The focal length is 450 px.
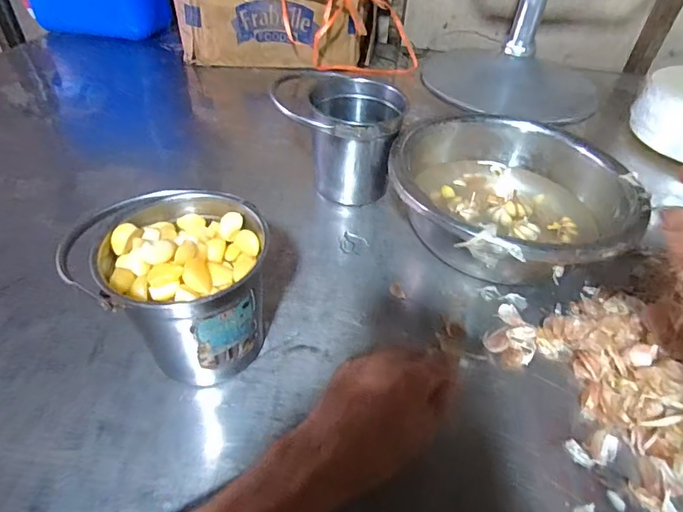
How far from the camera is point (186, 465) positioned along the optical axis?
368 mm

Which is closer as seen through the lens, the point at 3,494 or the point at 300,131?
the point at 3,494

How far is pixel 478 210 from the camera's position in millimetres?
580

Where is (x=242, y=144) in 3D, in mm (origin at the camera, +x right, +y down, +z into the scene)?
(-175, -198, 789)

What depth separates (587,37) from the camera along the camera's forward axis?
1101 mm

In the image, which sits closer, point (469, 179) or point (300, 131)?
point (469, 179)

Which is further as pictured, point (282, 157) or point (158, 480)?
point (282, 157)

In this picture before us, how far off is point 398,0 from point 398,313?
872 mm

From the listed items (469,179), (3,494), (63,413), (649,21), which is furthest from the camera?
(649,21)

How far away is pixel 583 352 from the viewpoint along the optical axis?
452mm

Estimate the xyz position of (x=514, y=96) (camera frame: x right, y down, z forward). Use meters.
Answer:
(0.369, -0.341, 0.951)

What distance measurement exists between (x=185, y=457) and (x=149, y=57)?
1007mm

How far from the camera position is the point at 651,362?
41.4cm

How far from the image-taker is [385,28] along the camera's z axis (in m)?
1.142

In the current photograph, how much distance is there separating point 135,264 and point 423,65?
85.6cm

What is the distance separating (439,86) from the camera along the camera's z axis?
1005mm

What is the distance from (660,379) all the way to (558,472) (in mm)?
126

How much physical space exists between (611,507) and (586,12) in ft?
3.670

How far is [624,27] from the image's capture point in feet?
3.544

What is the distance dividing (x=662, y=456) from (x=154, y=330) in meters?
0.454

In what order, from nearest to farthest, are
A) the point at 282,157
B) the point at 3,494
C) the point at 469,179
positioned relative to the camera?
the point at 3,494
the point at 469,179
the point at 282,157

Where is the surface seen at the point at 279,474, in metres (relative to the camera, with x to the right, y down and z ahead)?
(-0.040, 0.142, 0.289)

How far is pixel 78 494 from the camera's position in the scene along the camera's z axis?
346 millimetres
